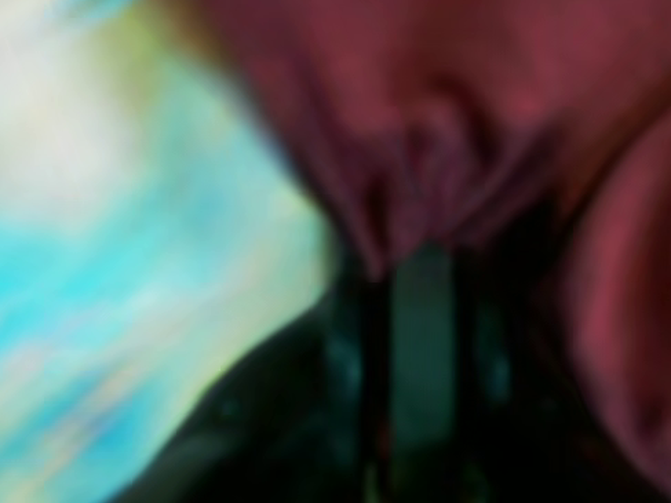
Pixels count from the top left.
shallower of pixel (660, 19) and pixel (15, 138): pixel (660, 19)
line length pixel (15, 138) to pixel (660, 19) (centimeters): 9
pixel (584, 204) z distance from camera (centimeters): 10
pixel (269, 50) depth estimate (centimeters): 11
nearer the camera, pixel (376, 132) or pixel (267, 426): pixel (267, 426)
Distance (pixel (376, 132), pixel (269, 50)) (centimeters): 2
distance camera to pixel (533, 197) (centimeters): 10
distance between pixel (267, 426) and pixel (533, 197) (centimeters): 5
